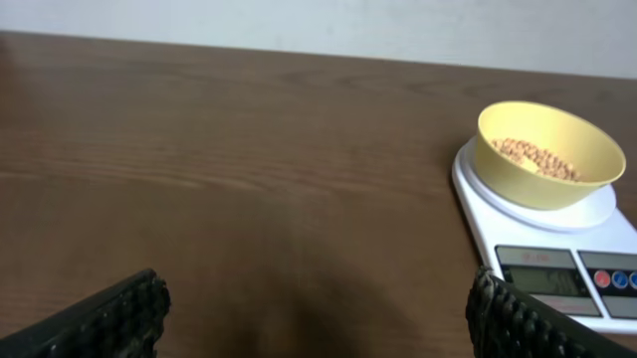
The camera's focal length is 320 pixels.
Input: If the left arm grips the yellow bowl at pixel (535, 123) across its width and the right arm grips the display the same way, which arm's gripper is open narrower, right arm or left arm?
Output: right arm
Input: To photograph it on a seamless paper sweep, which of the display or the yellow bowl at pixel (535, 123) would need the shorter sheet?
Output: the display
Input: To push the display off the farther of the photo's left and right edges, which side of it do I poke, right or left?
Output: right
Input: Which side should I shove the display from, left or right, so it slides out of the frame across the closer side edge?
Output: left
